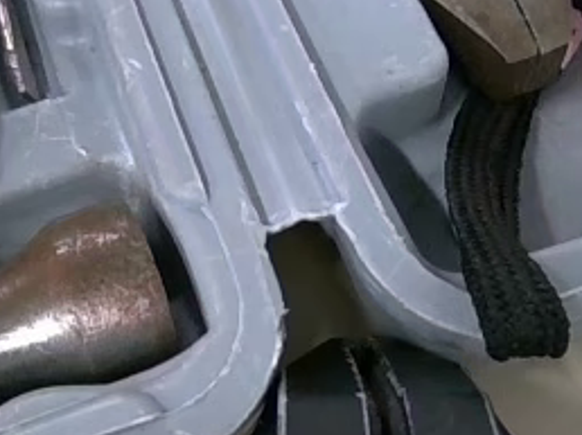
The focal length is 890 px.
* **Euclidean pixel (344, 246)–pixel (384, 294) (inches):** 0.3
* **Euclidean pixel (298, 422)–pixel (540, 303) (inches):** 1.0
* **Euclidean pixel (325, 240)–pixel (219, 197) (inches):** 0.5
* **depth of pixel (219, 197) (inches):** 3.6
